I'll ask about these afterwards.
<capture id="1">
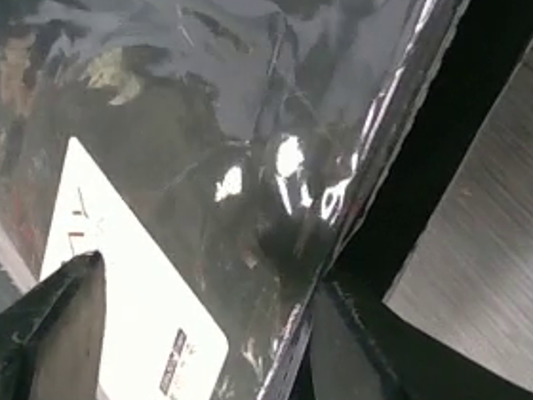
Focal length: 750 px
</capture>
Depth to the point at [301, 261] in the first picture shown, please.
14.5 cm
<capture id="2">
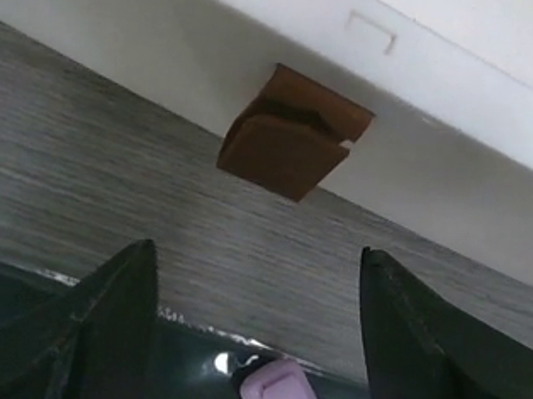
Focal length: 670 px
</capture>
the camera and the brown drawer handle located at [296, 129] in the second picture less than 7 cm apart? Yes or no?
no
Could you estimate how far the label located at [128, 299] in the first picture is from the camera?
18.9 cm
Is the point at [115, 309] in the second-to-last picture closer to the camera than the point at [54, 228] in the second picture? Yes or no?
yes
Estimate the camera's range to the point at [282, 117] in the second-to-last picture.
14.6 cm
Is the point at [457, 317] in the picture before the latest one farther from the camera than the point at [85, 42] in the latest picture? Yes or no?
yes
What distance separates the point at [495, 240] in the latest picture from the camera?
16.6 cm
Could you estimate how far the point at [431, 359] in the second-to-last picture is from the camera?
9.4 cm
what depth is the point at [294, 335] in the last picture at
25.4 cm
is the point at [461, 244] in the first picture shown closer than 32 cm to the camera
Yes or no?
yes
